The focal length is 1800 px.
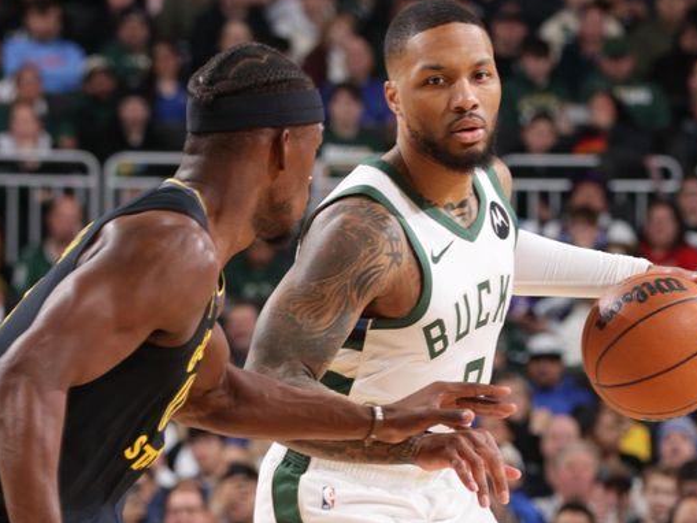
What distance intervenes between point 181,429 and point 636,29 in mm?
5744

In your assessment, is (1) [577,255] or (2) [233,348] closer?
(1) [577,255]

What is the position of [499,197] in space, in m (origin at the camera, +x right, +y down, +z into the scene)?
(0.48, -0.20, 5.72)

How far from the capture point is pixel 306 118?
14.4 feet

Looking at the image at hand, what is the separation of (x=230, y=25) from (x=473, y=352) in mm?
8737

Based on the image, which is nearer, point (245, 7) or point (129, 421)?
point (129, 421)

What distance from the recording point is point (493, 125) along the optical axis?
5463 mm

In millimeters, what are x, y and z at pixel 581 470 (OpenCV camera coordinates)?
(1299, 1166, 10039)

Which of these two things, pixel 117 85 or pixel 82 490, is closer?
pixel 82 490

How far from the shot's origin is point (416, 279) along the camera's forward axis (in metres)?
5.23

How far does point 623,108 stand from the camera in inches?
539

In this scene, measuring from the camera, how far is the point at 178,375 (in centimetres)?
412

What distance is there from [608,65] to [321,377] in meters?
9.33

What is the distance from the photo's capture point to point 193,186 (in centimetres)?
424

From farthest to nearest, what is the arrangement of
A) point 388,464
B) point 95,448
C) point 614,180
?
point 614,180 > point 388,464 > point 95,448

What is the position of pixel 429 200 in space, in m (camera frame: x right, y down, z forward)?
(0.24, -0.18, 5.44)

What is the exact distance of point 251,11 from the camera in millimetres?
14290

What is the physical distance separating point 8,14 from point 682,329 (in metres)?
10.1

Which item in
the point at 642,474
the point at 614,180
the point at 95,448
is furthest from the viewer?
the point at 614,180

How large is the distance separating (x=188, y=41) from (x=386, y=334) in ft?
31.3

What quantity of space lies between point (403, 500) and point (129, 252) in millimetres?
1588

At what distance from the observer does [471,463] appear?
4620 mm

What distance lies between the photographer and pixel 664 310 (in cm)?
551
